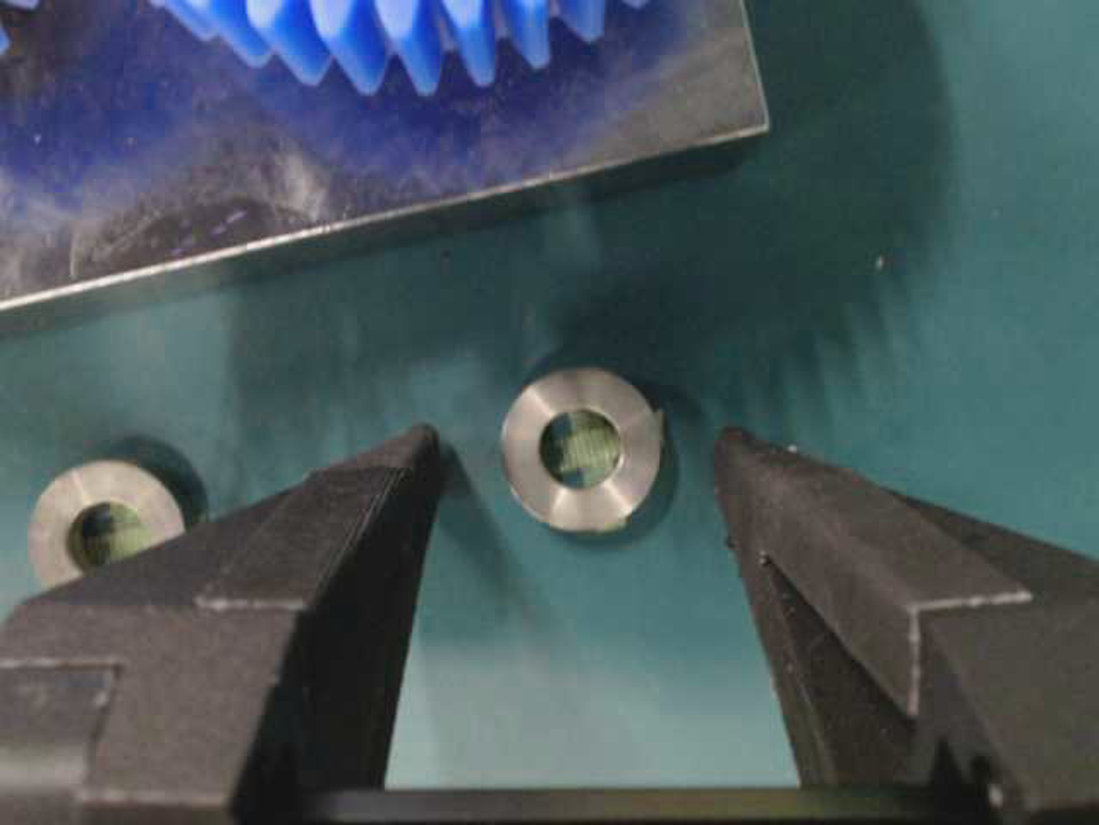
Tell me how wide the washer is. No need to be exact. About 1 inch.
